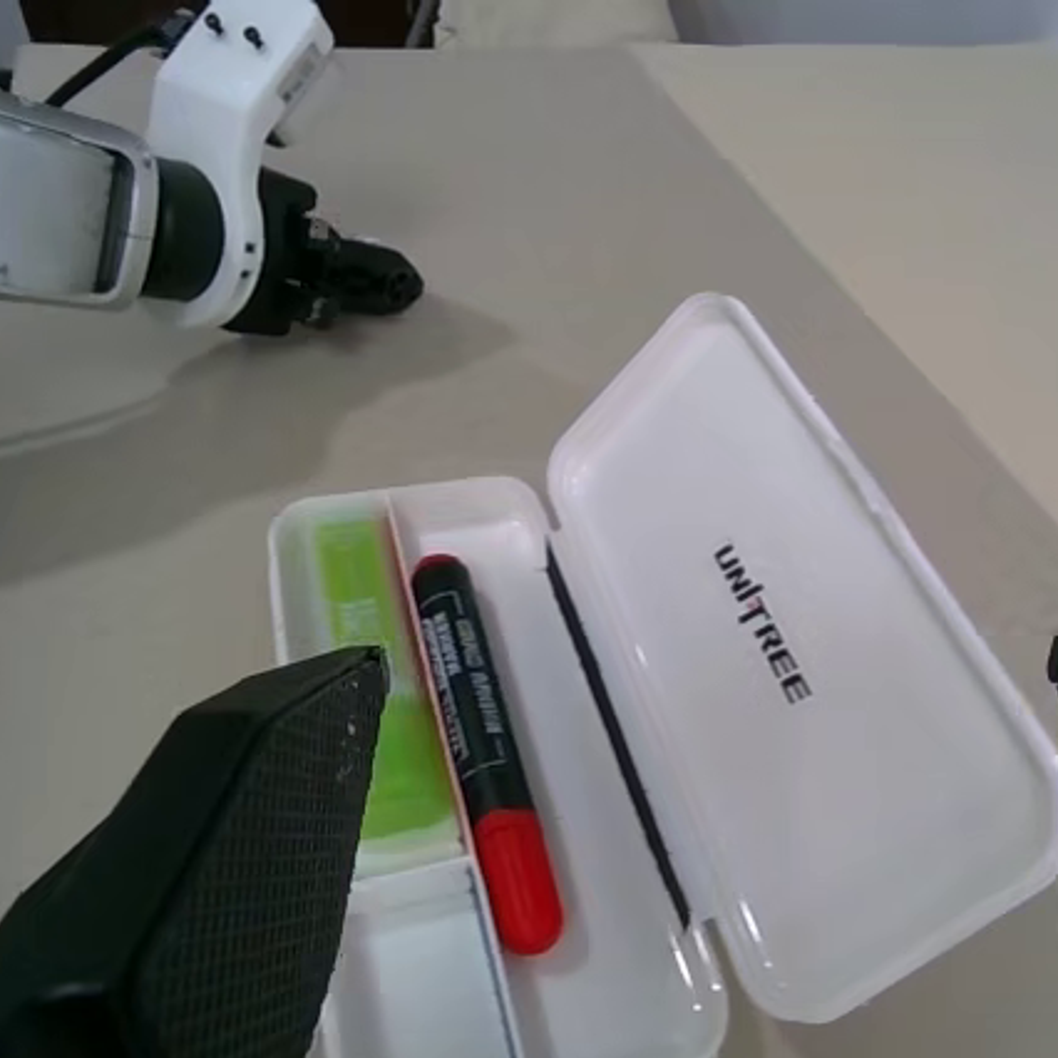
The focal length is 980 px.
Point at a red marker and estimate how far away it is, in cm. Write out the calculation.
Location: (512, 850)
Opposite edges: (455, 763), (515, 747)
Apparent size = sqrt((515 - 455)**2 + (763 - 747)**2) = 62 px
Actual size ~ 1.6 cm
Distance from the camera = focal length * actual size / apparent size = 980 * 1.6 / 62 = 25.3 cm
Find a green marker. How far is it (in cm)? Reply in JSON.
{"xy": [406, 805], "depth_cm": 25.0}
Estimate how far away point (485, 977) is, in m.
0.232
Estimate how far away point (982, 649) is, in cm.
20.4
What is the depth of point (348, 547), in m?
0.302
